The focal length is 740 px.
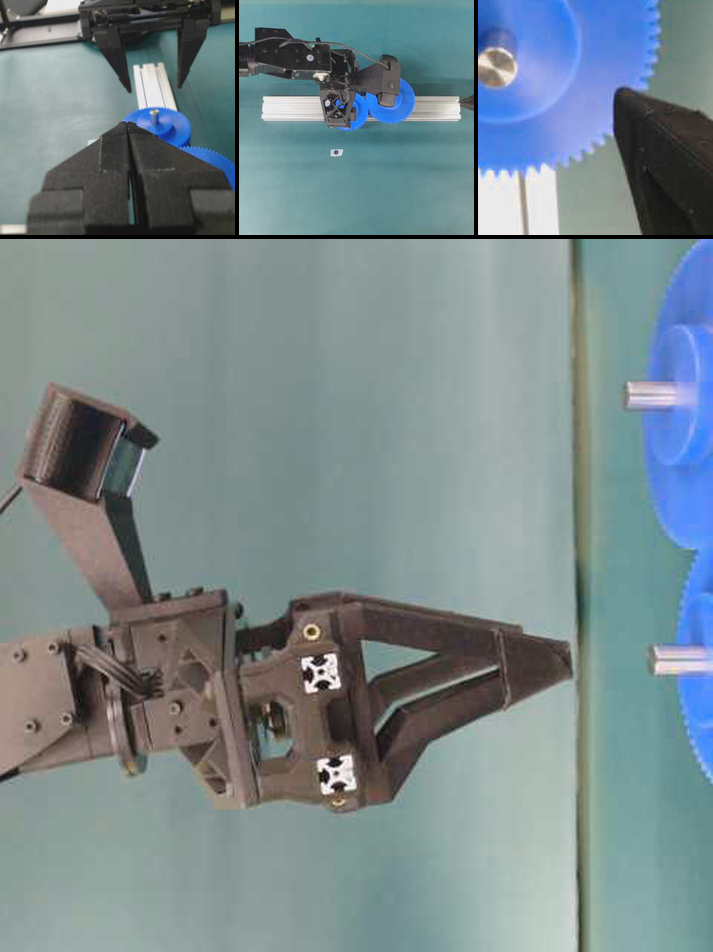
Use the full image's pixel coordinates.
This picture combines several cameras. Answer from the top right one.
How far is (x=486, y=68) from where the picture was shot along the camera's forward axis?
20.2 cm

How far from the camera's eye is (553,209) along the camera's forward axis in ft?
1.01

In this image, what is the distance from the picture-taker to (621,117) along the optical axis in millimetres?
156

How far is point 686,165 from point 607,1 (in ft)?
0.33

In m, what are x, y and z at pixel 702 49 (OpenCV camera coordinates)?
(0.043, -0.027, 0.304)

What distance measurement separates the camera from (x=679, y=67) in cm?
30.6

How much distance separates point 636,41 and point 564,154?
0.04 m

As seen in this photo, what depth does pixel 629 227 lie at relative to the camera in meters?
0.33

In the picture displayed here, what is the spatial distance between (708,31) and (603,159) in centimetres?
6.9

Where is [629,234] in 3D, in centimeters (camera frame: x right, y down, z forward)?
(1.5, 5.1, 33.4)

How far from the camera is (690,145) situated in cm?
12.2

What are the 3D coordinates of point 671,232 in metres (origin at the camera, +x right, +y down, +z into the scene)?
(0.014, 0.021, 0.139)

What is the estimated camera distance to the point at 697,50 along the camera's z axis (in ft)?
1.00

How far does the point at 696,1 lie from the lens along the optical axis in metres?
0.29

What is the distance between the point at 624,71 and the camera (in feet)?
0.72

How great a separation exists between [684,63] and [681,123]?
0.17m
